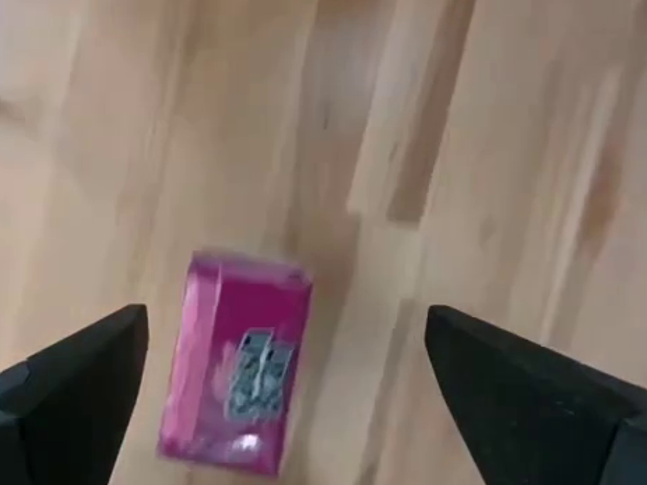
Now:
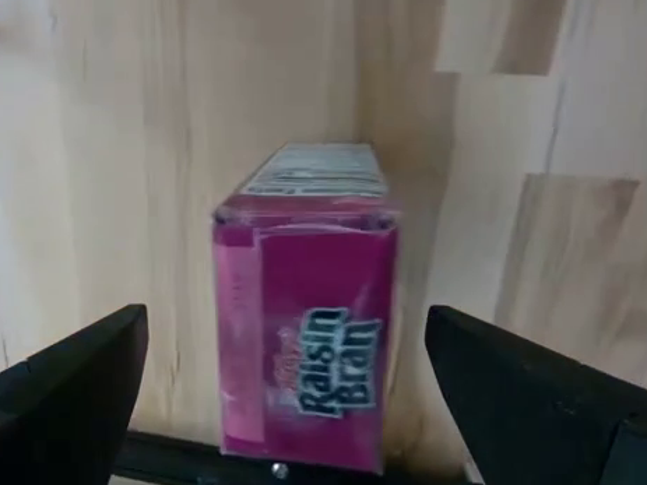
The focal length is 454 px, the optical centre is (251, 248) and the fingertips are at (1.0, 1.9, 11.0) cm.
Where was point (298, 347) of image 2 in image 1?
[234, 360]
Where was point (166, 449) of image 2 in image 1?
out of view
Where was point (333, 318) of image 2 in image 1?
[262, 337]
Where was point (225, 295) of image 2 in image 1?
[190, 318]
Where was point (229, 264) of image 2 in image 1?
[197, 294]
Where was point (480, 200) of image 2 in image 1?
[368, 314]
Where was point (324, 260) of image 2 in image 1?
[263, 300]
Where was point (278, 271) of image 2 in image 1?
[229, 305]
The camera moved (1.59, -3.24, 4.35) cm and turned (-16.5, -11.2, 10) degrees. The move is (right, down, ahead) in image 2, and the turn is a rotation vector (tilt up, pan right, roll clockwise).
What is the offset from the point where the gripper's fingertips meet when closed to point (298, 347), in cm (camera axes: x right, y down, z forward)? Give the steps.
Same point in image 1: (234, 360)
Lens distortion: small
Without the rotation = (234, 360) rotated by (16.5, 11.2, -10) degrees = (331, 221)
Disparity in y = 221 − 347 = -126 px
Pixels from centre = 221 − 248 = -27 px
Depth = (focal length × move down − pixels from centre × move ahead) / disparity = (454 × (-3.24) − (-27) × 4.35) / (-126) = (-1470.96 − (-117.45)) / (-126) = -1353.51 / (-126) = 10.7 cm
Right of the camera = (x − centre x) × depth / focal length = (298 − 251) × 10.7 / 454 = 1.1 cm
Down from the camera = (y − centre y) × depth / focal length = (347 − 248) × 10.7 / 454 = 2.3 cm
Offset = (right, down, depth) − fingertips = (1.1, 2.3, 10.7) − (1.0, 1.9, 11.0) = (0.1, 0.4, -0.3) cm
If I closed now, would that point be between the fingertips? yes
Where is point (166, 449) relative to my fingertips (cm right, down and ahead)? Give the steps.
Same point in image 1: out of view, so can't triangulate
Depth ≈ 28.7 cm
Right of the camera = (x − centre x) × depth / focal length = (166 − 251) × 28.7 / 454 = -5.4 cm
Down from the camera = (y − centre y) × depth / focal length = (449 − 248) × 28.7 / 454 = 12.7 cm
Offset = (right, down, depth) − fingertips = (-5.4, 12.7, 28.7) − (1.0, 1.9, 11.0) = (-6.4, 10.8, 17.7) cm
If I closed now, would that point be between the fingertips? no
